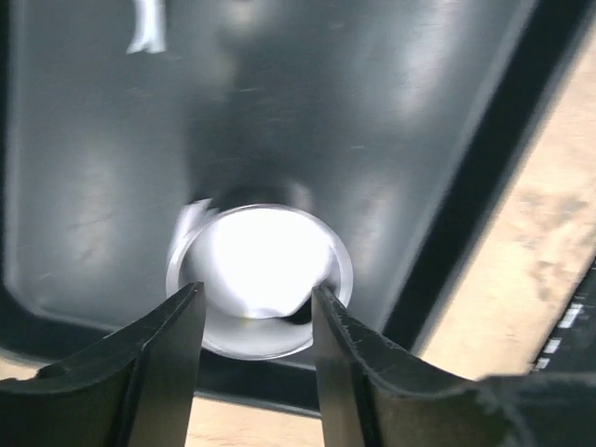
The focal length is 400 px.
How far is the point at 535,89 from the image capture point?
17.5cm

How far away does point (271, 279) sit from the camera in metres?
0.22

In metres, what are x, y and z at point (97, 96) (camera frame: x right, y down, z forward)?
(-0.090, -0.057, 0.174)

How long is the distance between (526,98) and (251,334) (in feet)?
0.58

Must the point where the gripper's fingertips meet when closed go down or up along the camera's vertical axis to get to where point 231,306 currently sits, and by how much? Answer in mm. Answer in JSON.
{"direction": "down", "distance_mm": 22}

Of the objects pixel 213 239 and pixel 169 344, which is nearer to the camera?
pixel 169 344

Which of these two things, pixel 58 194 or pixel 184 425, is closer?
pixel 184 425

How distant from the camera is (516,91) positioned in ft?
0.60

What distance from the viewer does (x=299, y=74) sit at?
17.9cm

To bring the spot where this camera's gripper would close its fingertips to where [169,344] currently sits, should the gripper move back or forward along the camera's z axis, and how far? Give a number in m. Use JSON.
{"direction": "back", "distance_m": 0.054}

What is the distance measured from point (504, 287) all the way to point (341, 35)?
16.7 cm

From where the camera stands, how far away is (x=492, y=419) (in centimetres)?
3.3

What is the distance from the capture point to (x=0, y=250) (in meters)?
0.20

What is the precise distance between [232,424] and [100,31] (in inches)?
9.38

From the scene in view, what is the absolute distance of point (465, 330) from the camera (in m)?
0.25

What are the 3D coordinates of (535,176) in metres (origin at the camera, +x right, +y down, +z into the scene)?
(0.122, -0.024, 0.211)

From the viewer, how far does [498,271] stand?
0.760 ft

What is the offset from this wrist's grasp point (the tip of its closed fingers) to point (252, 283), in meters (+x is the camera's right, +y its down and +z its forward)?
(-0.010, 0.008, 0.073)

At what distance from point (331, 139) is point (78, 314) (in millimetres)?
168

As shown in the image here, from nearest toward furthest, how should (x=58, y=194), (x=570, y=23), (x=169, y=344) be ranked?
(x=169, y=344) < (x=570, y=23) < (x=58, y=194)

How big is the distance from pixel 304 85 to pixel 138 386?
147mm

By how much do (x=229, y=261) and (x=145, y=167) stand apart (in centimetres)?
6.5

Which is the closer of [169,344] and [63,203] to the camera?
[169,344]

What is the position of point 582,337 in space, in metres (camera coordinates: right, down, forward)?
(0.175, 0.070, 0.252)

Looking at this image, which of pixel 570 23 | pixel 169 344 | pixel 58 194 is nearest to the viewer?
pixel 169 344

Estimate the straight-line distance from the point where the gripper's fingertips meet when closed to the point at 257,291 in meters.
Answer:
0.08

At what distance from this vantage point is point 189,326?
114mm
